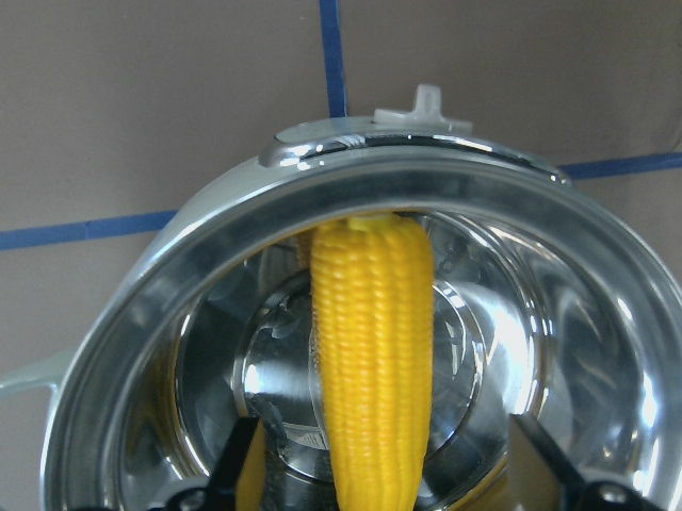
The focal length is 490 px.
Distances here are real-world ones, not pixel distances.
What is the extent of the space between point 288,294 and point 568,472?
0.152 metres

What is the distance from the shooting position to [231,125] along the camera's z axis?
10.33 inches

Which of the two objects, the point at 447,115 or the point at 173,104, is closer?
the point at 173,104

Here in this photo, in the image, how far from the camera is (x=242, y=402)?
0.255 meters

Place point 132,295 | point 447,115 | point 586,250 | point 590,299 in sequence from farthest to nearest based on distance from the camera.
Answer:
1. point 447,115
2. point 590,299
3. point 586,250
4. point 132,295

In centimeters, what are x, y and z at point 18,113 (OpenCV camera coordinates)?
(-16.5, -7.1, 24.7)

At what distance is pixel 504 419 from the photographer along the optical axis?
0.870 feet

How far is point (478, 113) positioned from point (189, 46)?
160 millimetres

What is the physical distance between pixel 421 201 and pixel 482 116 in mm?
147

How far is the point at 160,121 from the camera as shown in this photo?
0.844 ft

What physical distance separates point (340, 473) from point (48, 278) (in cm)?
18.7

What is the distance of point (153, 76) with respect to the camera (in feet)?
0.826

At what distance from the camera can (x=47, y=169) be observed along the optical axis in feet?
0.838

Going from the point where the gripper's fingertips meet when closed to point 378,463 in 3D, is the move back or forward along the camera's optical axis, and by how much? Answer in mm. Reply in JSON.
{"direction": "forward", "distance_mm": 50}

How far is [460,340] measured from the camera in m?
0.268

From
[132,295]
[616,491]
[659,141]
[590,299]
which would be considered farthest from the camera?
[659,141]

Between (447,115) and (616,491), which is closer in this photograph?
(616,491)

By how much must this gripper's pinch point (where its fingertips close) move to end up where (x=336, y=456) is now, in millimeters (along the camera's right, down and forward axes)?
(-16, 32, 59)

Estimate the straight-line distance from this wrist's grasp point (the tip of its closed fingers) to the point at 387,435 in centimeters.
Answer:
5.0

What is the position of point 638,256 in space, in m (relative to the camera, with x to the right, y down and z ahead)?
(0.100, 0.000, 0.168)

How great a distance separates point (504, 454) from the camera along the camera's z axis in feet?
0.861

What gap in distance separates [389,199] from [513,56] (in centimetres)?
17.0

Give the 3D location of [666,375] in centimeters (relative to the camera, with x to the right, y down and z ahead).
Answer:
(11.9, 4.5, 18.3)

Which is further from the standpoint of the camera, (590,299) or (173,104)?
(173,104)

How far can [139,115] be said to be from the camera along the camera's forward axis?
0.255m

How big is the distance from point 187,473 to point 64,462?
8.0 centimetres

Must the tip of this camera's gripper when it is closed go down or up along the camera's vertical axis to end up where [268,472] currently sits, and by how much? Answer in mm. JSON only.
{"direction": "down", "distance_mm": 57}
